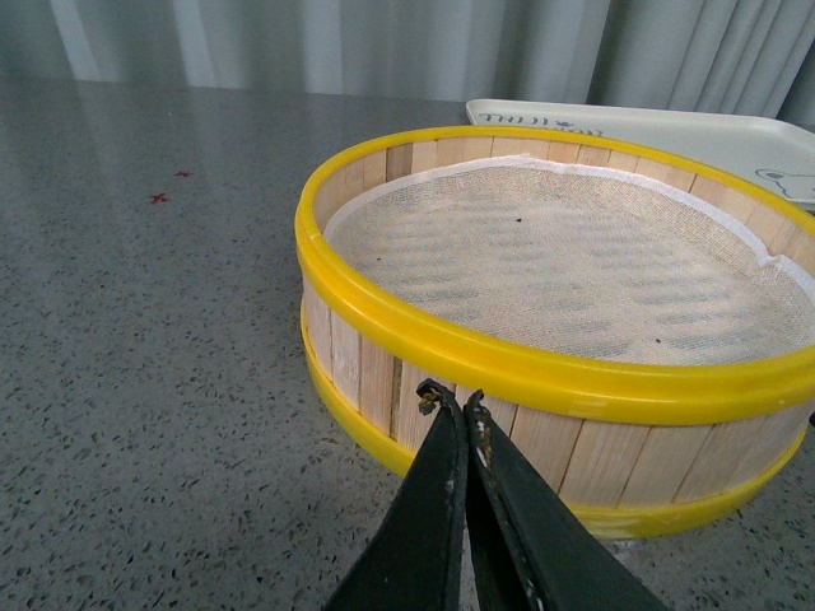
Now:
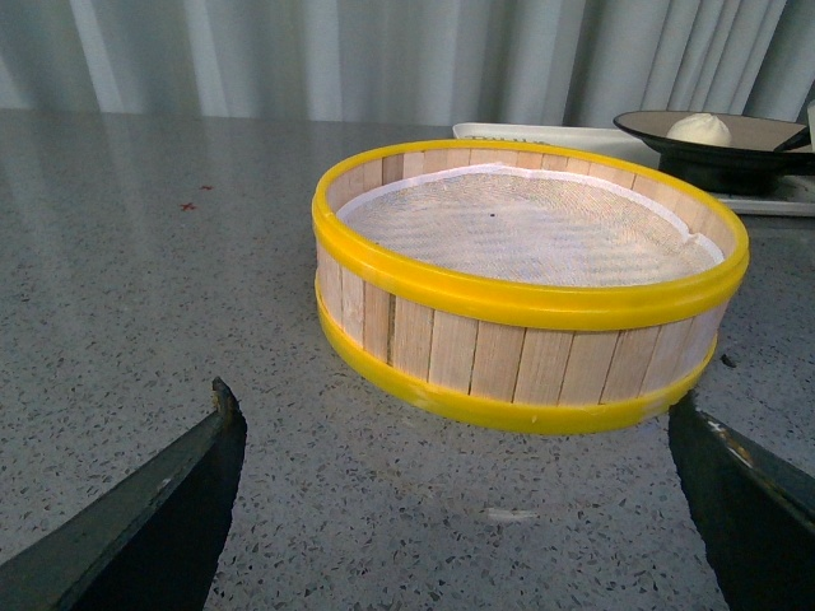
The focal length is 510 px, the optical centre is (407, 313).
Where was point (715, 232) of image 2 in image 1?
[806, 256]
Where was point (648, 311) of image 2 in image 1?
[758, 396]
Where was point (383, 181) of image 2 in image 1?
[388, 176]
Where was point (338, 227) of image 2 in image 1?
[325, 255]
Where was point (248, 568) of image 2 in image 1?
out of view
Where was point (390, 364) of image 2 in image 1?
[393, 438]
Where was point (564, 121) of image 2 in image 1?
[587, 98]
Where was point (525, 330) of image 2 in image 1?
[583, 421]
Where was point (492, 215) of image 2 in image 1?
[518, 221]
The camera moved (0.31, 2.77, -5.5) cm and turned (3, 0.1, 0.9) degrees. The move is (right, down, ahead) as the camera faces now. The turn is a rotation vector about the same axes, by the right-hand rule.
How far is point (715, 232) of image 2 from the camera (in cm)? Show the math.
In image 1: (806, 256)
Lens distortion: small
With the camera's turn undone = (806, 256) rotated by (-3, -0.1, -0.9) degrees = (802, 277)
Parallax in x = 802 - 715 = 87 px
Pixels from centre = 802 - 407 = 395 px
Depth = (focal length * move right - pixels from centre * move ahead) / parallax = (510 * 0.31 - 395 * (-5.5)) / 87 = (158.1 - (-2172.5)) / 87 = 2330.6 / 87 = 26.8 cm
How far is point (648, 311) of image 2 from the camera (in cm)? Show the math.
In image 1: (758, 396)
Lens distortion: small
With the camera's turn undone = (758, 396) rotated by (-3, -0.1, -0.9) degrees = (762, 418)
Parallax in x = 762 - 648 = 114 px
Pixels from centre = 762 - 407 = 355 px
Depth = (focal length * move right - pixels from centre * move ahead) / parallax = (510 * 0.31 - 355 * (-5.5)) / 114 = (158.1 - (-1952.5)) / 114 = 2110.6 / 114 = 18.5 cm
